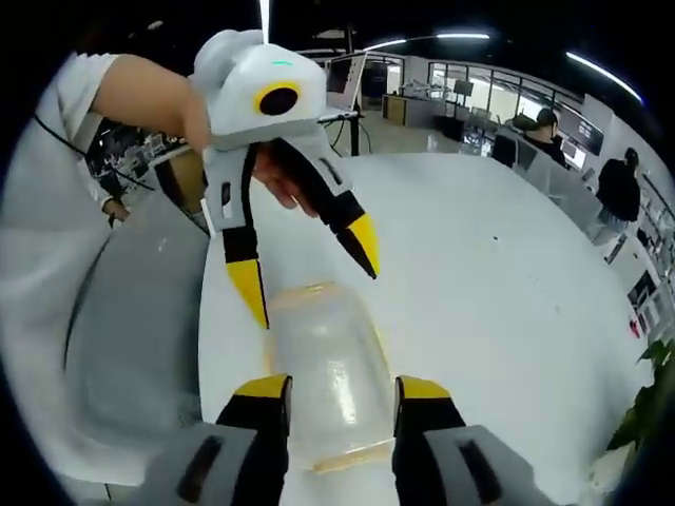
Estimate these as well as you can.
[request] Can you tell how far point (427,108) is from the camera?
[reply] That's 372.1cm.
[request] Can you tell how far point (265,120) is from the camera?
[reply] That's 10.8cm.
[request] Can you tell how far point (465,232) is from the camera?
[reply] That's 41.4cm.
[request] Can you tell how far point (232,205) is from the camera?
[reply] That's 13.2cm.
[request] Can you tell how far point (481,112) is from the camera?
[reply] That's 336.5cm.
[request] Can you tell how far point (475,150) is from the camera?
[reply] That's 336.1cm.
